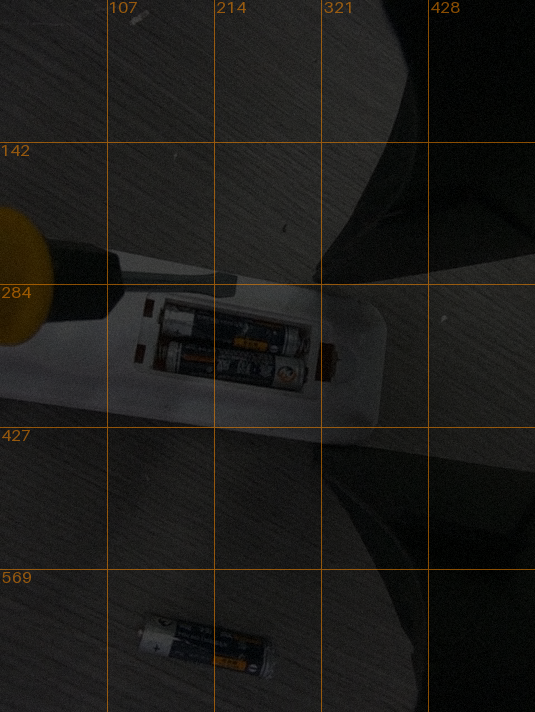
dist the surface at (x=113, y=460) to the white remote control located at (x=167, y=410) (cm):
3
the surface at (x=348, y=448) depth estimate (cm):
14
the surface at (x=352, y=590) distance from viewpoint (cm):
15
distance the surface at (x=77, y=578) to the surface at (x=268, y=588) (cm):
6
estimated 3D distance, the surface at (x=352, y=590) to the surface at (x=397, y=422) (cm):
6
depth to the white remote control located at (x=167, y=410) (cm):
13
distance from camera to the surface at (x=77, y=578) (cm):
13
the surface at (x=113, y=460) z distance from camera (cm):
14
